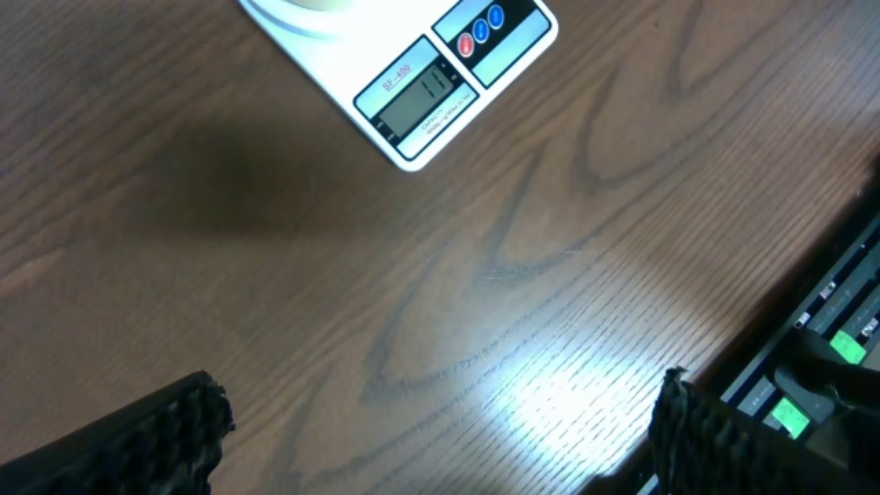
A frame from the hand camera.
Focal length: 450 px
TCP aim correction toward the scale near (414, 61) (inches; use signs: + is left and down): +0.8, -2.1
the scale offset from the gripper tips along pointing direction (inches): 9.8
